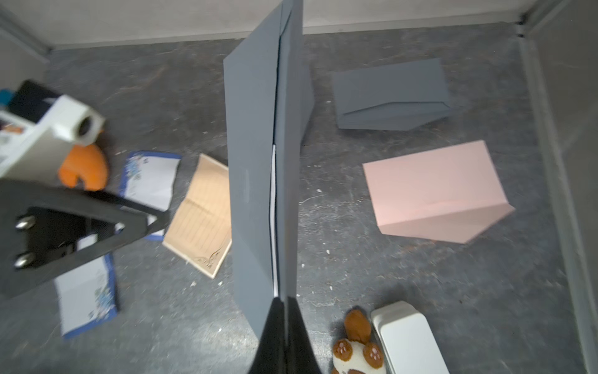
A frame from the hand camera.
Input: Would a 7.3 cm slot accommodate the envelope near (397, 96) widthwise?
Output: No.
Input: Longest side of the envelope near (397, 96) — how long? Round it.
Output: 22 cm.
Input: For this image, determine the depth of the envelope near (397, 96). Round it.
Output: 42 cm.
